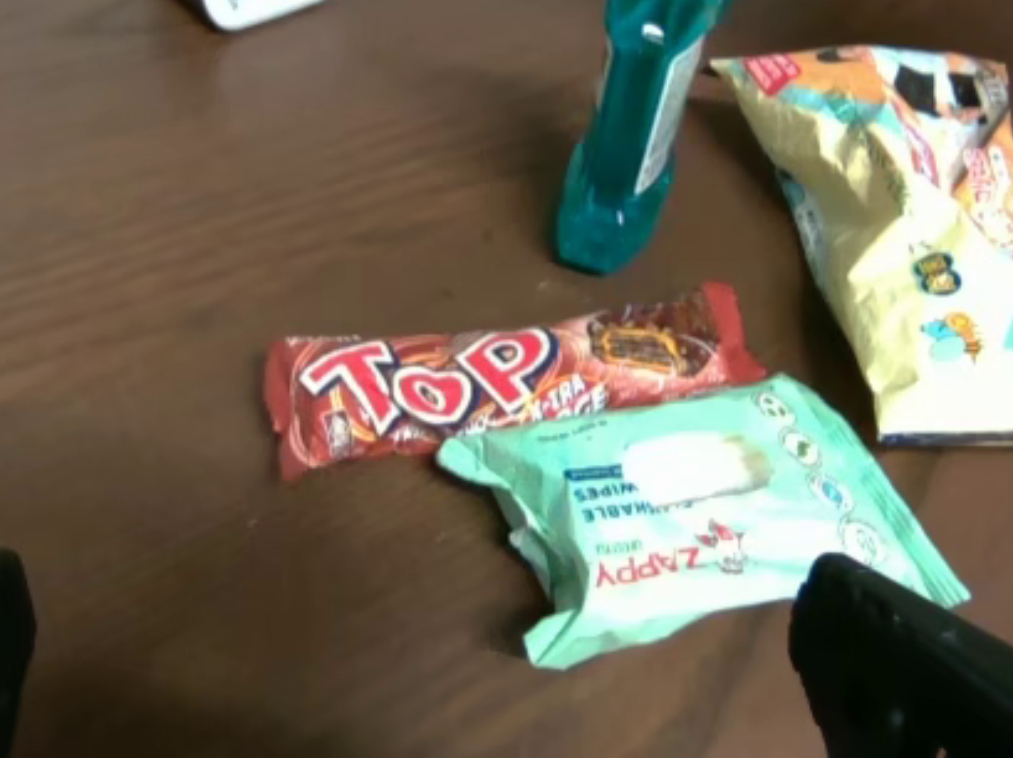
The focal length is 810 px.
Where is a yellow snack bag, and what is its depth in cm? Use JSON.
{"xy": [1009, 348], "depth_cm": 24.4}
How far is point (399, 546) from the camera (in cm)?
24.6
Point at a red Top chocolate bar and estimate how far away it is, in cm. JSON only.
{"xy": [365, 397], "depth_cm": 25.6}
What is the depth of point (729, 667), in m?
0.22
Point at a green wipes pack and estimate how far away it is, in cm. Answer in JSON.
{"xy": [679, 501], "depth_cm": 21.8}
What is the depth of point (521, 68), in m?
0.43
